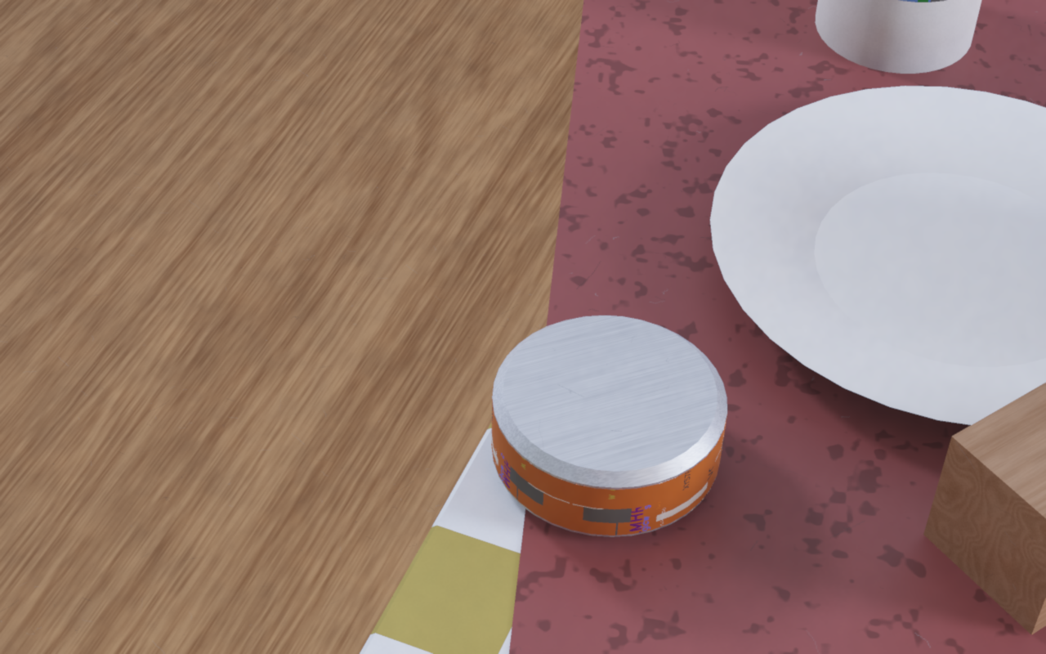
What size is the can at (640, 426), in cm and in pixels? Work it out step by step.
Actual size ≈ 8.2 cm
Edges: (492, 423), (724, 429)
Size in the image = sqrt((724 - 492)^2 + (429 - 423)^2) = 232 px
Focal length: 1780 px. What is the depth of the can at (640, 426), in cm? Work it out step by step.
Depth = focal length * actual size / size in the image = 1780 * 8.2 / 232 = 62.9 cm
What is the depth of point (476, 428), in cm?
181.7
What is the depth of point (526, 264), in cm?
199.5
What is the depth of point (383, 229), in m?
2.031
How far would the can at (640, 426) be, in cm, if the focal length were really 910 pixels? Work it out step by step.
Depth = focal length * actual size / size in the image = 910 * 8.2 / 232 = 32.2 cm
